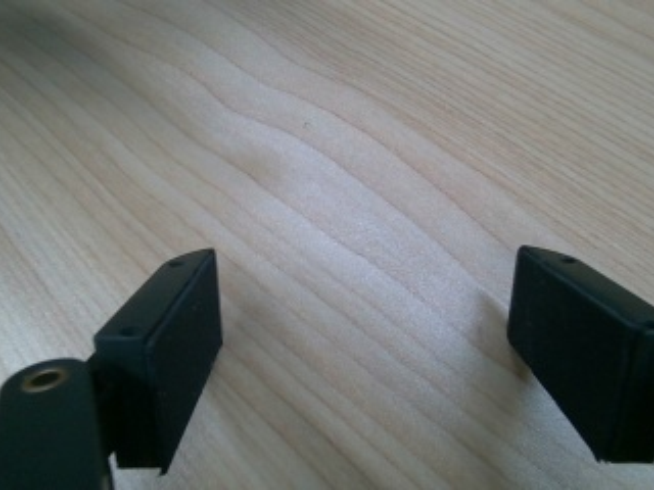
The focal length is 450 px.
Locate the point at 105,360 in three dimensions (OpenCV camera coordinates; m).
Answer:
(-0.031, 0.016, 0.061)

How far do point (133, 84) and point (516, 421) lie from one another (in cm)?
14.3

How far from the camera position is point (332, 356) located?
0.341 feet

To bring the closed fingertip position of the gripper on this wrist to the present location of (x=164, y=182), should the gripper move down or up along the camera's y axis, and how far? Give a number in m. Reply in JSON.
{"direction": "up", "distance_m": 0.024}

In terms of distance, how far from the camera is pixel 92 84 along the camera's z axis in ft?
0.460

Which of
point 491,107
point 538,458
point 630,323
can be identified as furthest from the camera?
point 491,107

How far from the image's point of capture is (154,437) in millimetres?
63

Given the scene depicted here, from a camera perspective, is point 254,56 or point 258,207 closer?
point 258,207

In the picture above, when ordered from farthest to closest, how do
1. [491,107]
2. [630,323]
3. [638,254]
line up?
[491,107] > [638,254] > [630,323]

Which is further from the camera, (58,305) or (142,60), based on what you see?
(142,60)

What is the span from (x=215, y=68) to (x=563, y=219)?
114 mm

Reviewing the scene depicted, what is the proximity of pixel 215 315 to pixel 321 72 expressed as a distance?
0.295 ft

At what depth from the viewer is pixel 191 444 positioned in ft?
0.314

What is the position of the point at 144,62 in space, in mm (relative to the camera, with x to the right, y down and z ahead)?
(-60, -60, 145)

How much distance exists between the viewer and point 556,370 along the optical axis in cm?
7.7

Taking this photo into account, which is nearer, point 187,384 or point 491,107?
point 187,384

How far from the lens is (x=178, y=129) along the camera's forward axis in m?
0.133

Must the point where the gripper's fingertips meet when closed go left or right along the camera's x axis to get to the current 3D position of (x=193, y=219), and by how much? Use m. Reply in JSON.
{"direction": "left", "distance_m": 0.045}

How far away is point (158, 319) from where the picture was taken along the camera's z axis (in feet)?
0.213

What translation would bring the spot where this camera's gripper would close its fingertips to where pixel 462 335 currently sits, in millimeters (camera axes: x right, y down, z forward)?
(24, 15, -7)

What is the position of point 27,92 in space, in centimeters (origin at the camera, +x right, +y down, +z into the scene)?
(-9.4, -4.8, 13.9)

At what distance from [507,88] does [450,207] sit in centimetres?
4.9

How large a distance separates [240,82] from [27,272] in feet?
0.267

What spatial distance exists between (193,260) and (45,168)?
2.91 inches

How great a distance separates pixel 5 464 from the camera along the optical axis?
0.047 metres

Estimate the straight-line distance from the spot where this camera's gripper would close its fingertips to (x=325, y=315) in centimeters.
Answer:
1.5

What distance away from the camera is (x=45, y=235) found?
11.7 centimetres
